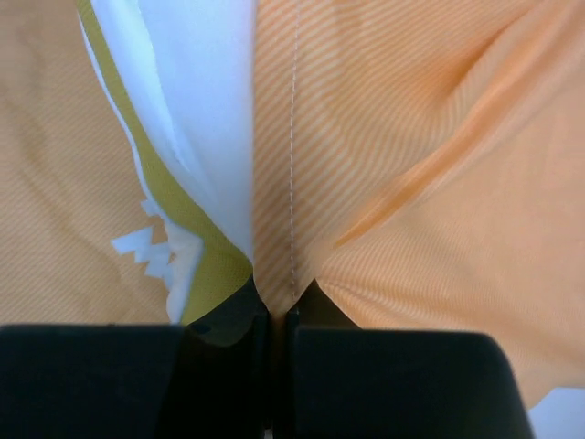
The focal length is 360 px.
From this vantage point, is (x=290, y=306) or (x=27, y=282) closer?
(x=290, y=306)

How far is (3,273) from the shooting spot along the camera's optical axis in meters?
0.180

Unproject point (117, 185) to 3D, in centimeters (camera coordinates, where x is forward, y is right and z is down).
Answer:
(19.3, -9.9, -1.7)

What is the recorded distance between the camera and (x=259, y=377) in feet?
0.215

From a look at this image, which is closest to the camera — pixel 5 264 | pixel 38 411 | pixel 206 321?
pixel 38 411

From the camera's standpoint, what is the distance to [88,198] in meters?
0.190

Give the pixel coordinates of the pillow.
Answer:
[205,101]

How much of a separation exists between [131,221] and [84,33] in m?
0.098

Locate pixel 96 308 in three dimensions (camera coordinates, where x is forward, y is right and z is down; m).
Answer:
(0.199, -0.114, 0.051)

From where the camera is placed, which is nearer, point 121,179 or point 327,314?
point 327,314

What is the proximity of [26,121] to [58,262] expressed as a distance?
0.239 ft

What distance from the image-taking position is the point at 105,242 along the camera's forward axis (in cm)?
19.5

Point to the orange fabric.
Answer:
(291, 182)

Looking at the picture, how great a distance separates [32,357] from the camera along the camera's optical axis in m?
0.032

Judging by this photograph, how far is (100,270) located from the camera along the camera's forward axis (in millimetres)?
197

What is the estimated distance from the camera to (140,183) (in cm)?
19.6

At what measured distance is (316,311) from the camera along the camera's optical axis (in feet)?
0.283

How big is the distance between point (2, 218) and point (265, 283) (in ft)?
0.513

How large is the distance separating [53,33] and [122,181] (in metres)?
0.078
